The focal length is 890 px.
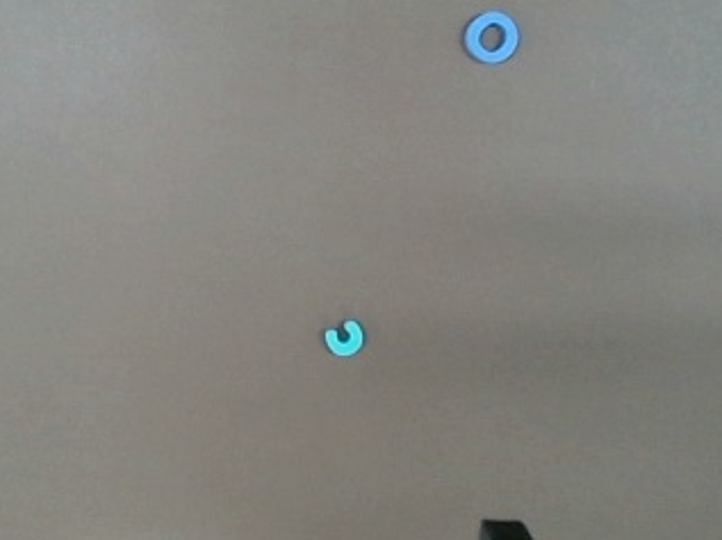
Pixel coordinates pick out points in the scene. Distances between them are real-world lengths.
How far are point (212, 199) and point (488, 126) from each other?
0.19 meters

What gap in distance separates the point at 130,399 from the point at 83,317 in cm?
6.7

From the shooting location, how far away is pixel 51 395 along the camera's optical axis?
604 millimetres

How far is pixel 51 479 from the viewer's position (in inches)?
24.21

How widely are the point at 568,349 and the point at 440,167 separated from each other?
15.6 cm

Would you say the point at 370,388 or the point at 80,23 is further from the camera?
the point at 370,388

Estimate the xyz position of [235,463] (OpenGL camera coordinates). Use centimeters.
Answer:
(-8.9, -13.6, -62.5)

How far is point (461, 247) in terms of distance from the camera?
0.61m

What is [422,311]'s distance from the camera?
0.62 m

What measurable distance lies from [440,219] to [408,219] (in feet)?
0.07

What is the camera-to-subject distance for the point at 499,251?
61.4 centimetres

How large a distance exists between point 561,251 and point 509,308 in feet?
0.17

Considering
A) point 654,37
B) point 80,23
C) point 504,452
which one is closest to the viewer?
point 80,23

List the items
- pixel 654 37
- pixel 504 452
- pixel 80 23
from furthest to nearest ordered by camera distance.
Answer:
pixel 504 452, pixel 654 37, pixel 80 23

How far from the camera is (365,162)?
0.59 m

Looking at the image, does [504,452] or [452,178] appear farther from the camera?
[504,452]

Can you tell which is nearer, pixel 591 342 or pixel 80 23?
pixel 80 23

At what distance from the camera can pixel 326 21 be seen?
1.887 feet

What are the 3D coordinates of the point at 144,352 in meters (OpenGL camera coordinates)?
(-0.150, -0.057, -0.604)

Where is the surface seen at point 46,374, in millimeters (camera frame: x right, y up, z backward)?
(-219, -73, -601)

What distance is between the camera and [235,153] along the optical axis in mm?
585

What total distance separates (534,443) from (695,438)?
0.11 metres

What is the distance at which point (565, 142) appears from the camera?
604 millimetres
